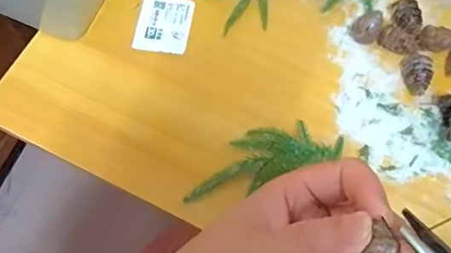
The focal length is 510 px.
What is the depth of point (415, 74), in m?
0.419
